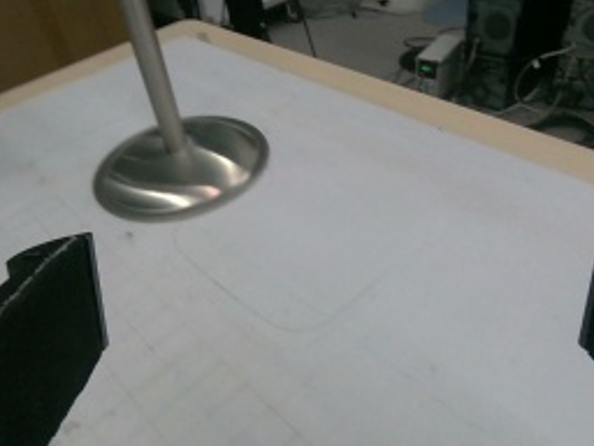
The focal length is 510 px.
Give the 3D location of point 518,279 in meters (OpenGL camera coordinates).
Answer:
(0.126, -0.032, -0.287)

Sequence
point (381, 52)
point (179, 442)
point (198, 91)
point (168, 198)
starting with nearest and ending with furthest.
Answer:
point (179, 442), point (168, 198), point (198, 91), point (381, 52)

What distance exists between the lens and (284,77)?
1.715ft

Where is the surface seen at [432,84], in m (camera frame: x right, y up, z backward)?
(0.441, 0.450, -1.656)

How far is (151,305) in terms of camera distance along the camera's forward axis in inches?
11.99

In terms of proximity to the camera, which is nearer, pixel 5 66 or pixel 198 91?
pixel 198 91

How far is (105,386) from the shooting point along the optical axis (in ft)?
0.865

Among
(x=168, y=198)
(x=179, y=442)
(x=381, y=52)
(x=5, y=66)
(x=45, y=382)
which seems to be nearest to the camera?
(x=45, y=382)

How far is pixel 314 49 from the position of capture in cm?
217.5

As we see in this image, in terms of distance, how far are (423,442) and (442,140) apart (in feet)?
0.820

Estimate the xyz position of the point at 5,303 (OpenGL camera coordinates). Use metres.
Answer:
(-0.039, -0.011, -0.065)

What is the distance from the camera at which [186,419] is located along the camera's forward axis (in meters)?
0.245

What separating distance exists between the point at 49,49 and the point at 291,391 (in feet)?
6.316

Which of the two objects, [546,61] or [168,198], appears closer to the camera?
[168,198]

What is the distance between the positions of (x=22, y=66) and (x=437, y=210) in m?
1.863

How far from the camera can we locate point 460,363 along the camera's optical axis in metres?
0.252

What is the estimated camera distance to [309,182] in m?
0.381

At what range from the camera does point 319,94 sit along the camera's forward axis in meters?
0.486

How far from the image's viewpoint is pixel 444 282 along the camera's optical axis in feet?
0.960

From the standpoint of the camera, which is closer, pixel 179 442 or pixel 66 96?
pixel 179 442

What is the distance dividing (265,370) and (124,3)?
9.89 inches

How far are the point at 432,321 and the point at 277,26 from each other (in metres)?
2.374

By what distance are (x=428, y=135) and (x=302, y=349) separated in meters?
0.222
